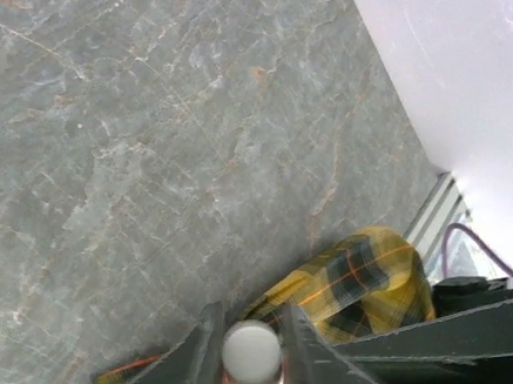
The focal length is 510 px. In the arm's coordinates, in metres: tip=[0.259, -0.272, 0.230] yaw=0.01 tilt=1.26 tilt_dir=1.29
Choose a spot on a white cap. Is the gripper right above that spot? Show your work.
White cap: at (251, 345)
Where the gripper would land: (11, 353)
Offset right in the image: about -0.012 m (as if seen from straight overhead; perspective puts the point's pixel right of the landing spot)
Offset up in the image: about -0.011 m
Image right, in the arm's axes = (cos(yaw), sin(yaw)) = (cos(0.01), sin(0.01)) = (1.000, 0.010)
Image up, in the arm's axes = (-sin(yaw), cos(yaw)) = (-0.010, 1.000)
Move = offset right * image right + offset up * image up = -0.012 * (1.000, 0.010) + (-0.011) * (-0.010, 1.000) = (-0.012, -0.011) m
Goal = tip + move = (0.259, -0.272) + (-0.012, -0.011) = (0.247, -0.283) m
Distance to move = sqrt((-0.012)^2 + (-0.011)^2) = 0.016 m
Lined up (within 0.02 m)? 0.016 < 0.02, so yes
